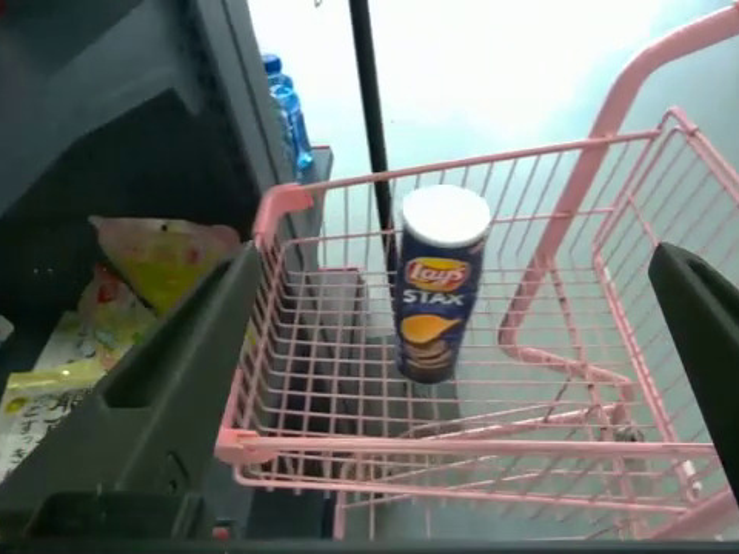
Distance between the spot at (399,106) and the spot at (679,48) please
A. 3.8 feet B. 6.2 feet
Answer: B.
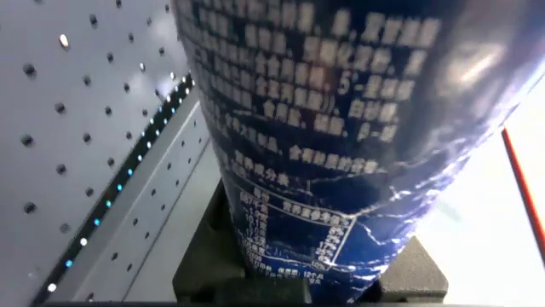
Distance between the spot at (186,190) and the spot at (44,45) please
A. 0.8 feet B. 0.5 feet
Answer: B.
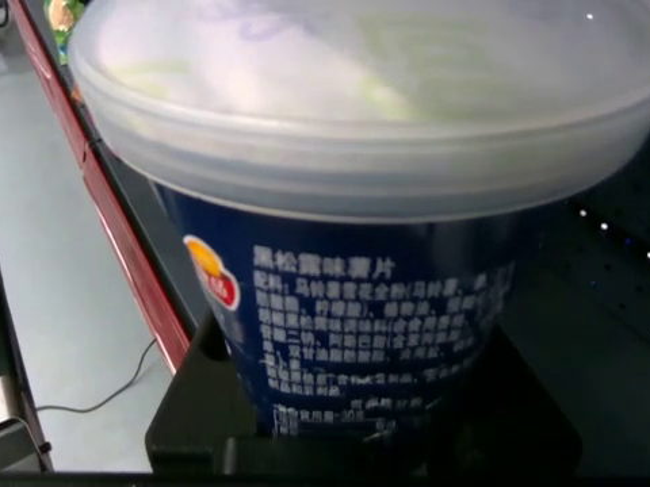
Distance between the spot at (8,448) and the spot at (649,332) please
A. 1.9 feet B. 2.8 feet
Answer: A.
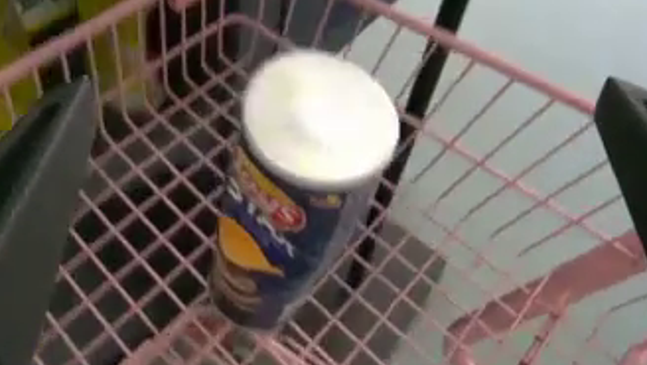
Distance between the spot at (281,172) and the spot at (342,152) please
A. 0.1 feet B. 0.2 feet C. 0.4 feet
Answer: A.
